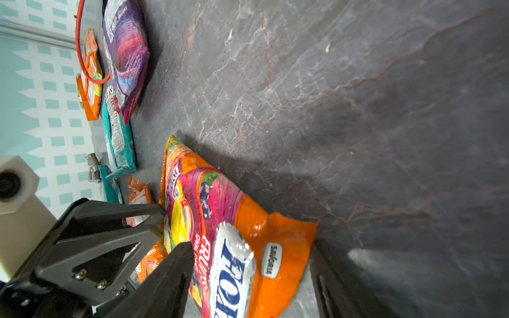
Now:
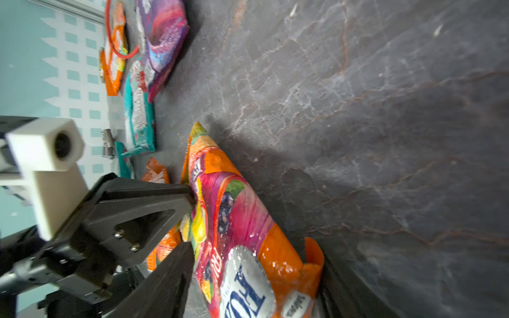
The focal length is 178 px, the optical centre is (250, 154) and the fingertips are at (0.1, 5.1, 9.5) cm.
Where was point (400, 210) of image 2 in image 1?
[323, 196]
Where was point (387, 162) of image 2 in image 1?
[310, 157]
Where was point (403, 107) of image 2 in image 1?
[314, 111]
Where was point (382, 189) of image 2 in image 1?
[309, 181]
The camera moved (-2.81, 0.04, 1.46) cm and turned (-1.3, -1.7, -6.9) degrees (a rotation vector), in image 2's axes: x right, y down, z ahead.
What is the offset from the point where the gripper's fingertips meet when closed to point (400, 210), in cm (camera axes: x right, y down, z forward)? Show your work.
In image 1: (323, 196)
Lens distortion: small
With the camera's turn undone = (323, 196) rotated by (1.3, 1.7, 6.9) degrees = (323, 201)
Parallax in x = 323 - 400 = -77 px
Pixels from centre = 323 - 250 = 73 px
Depth = (focal length × move right - pixels from centre × move ahead) / parallax = (178 × (-2.81) - 73 × 1.46) / (-77) = (-500.18 - 106.58) / (-77) = -606.76 / (-77) = 7.9 cm
Right of the camera ≈ 6.6 cm
Down from the camera ≈ 2.3 cm
Offset = (right, down, depth) - fingertips = (6.6, 2.3, 7.9) - (0.1, 5.1, 9.5) = (6.5, -2.8, -1.6) cm
Between the fingers? no
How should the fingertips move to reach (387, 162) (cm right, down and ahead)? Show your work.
In image 1: (310, 157)
Lens distortion: small
With the camera's turn undone = (310, 157) rotated by (1.3, 1.7, 6.9) degrees = (315, 161)
Parallax in x = 315 - 387 = -72 px
Pixels from centre = 315 - 250 = 65 px
Depth = (focal length × move right - pixels from centre × move ahead) / parallax = (178 × (-2.81) - 65 × 1.46) / (-72) = (-500.18 - 94.9) / (-72) = -595.08 / (-72) = 8.3 cm
Right of the camera = (x - centre x) × depth / focal length = (387 - 250) × 8.3 / 178 = 6.4 cm
Down from the camera = (y - centre y) × depth / focal length = (162 - 154) × 8.3 / 178 = 0.4 cm
Offset = (right, down, depth) - fingertips = (6.4, 0.4, 8.3) - (0.1, 5.1, 9.5) = (6.3, -4.7, -1.2) cm
Between the fingers? no
